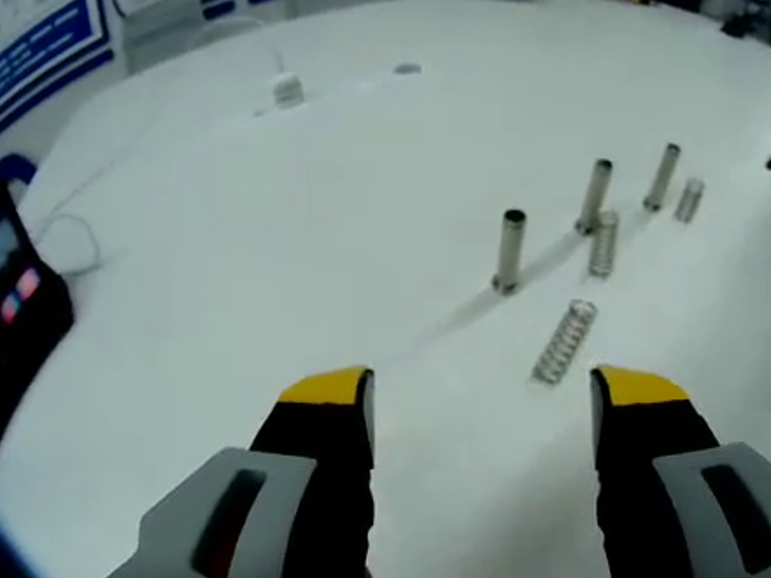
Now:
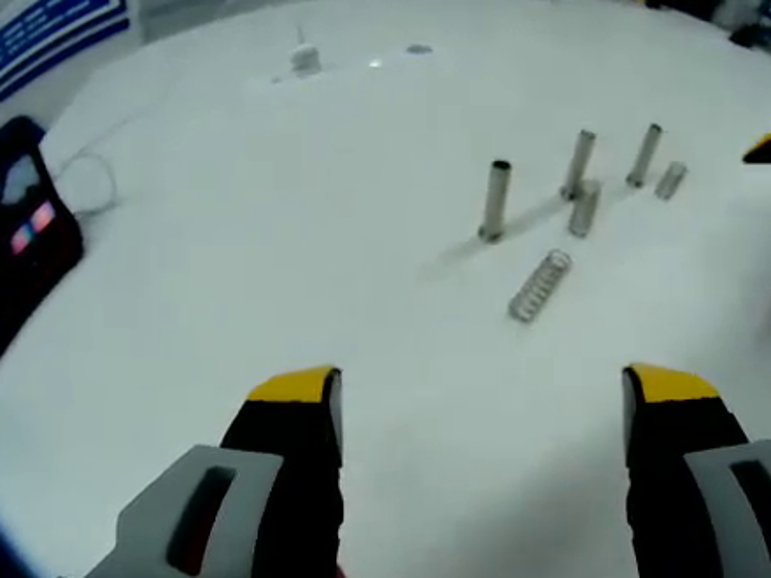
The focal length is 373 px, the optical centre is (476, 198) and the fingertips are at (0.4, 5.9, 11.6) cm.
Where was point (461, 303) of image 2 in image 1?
[481, 369]
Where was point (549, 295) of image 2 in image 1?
[575, 350]
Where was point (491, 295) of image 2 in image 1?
[512, 356]
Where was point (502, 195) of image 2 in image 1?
[516, 248]
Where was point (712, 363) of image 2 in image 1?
[743, 397]
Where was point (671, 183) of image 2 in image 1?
[691, 202]
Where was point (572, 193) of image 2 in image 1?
[588, 227]
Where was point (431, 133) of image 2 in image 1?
[429, 168]
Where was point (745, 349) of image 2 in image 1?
out of view
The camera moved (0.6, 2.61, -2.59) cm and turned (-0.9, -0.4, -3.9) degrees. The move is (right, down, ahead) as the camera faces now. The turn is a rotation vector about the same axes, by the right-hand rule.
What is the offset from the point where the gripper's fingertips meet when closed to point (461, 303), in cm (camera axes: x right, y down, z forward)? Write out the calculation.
Same point in image 1: (481, 369)
Lens distortion: too large to triangulate
Estimated depth ≈ 20.7 cm
Right of the camera ≈ -0.8 cm
Down from the camera ≈ 6.0 cm
Offset = (right, down, depth) - fingertips = (-0.8, 6.0, 20.7) - (0.4, 5.9, 11.6) = (-1.2, 0.1, 9.1) cm
Is that point where the fingertips would close? no
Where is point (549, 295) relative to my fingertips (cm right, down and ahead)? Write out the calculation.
Same point in image 1: (575, 350)
Lens distortion: too large to triangulate
Estimated depth ≈ 21.4 cm
Right of the camera ≈ 4.3 cm
Down from the camera ≈ 5.8 cm
Offset = (right, down, depth) - fingertips = (4.3, 5.8, 21.4) - (0.4, 5.9, 11.6) = (3.9, -0.1, 9.8) cm
Is that point where the fingertips would close? no
